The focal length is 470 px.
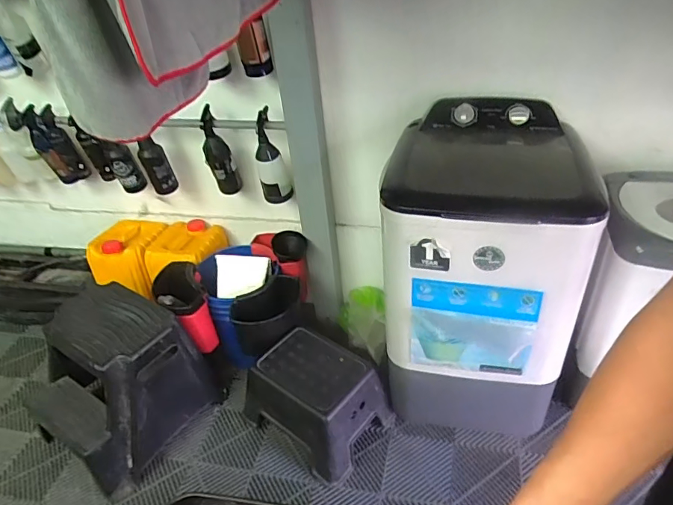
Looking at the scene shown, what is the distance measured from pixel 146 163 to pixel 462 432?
129.5 centimetres

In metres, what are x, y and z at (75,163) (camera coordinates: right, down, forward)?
(-0.897, -0.308, 1.689)

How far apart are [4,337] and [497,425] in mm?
1881

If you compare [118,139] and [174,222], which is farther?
[174,222]

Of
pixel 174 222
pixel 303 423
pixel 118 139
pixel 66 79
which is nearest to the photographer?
pixel 66 79

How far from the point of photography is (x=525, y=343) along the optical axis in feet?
3.592

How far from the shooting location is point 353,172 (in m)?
1.702

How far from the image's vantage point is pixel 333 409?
1.268 m

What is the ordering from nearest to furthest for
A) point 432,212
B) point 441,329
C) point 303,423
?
point 432,212 → point 441,329 → point 303,423

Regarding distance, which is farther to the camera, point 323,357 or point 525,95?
point 323,357

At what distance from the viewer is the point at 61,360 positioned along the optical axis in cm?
147.5

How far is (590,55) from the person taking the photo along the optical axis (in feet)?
3.740

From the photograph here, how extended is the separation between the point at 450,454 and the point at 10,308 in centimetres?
180.2

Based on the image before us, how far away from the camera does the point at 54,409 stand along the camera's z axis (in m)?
1.448

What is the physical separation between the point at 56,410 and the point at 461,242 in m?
1.281

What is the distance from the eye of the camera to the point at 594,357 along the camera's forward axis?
49.63 inches

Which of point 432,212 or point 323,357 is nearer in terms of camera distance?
point 432,212

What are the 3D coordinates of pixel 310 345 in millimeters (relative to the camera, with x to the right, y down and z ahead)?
(-77, 286, 1457)

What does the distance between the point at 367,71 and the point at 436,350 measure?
753mm

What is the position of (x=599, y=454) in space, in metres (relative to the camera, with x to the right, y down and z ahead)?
(0.219, 0.168, 0.378)

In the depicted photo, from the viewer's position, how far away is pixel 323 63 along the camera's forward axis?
3.994 feet

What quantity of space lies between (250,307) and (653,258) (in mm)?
1076

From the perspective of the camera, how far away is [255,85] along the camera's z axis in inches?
52.56
